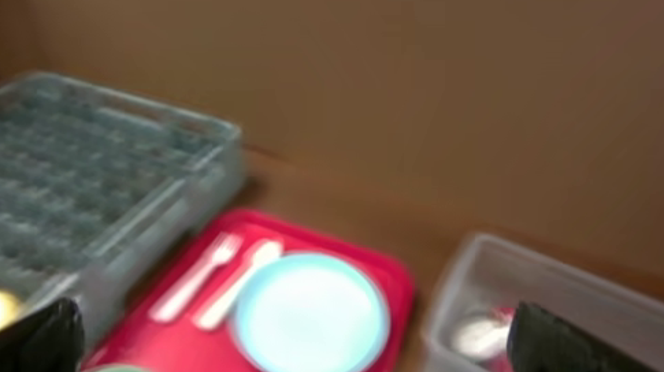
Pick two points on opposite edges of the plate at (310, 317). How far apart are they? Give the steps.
Real size ≈ 18.2 cm
Opposite edges: (239, 301), (386, 338)
Apparent size = √((386 − 239)² + (338 − 301)²) = 152 px
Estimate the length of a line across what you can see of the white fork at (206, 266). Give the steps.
Real size ≈ 15.9 cm
Opposite edges: (156, 320), (236, 236)
Apparent size = √((236 − 156)² + (320 − 236)²) = 116 px
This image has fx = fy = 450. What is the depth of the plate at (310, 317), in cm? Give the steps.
Distance from the camera = focal length × real size ÷ apparent size = 450 × 18.2 ÷ 152 = 53.9 cm
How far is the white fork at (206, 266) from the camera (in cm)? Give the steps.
Distance from the camera = focal length × real size ÷ apparent size = 450 × 15.9 ÷ 116 = 61.7 cm
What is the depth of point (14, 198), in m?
0.681
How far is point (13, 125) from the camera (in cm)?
81.7
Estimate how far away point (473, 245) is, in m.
0.521
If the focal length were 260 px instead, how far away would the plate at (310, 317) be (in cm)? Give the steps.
Distance from the camera = focal length × real size ÷ apparent size = 260 × 18.2 ÷ 152 = 31.1 cm
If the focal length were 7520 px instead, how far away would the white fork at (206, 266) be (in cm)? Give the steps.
Distance from the camera = focal length × real size ÷ apparent size = 7520 × 15.9 ÷ 116 = 1030.8 cm
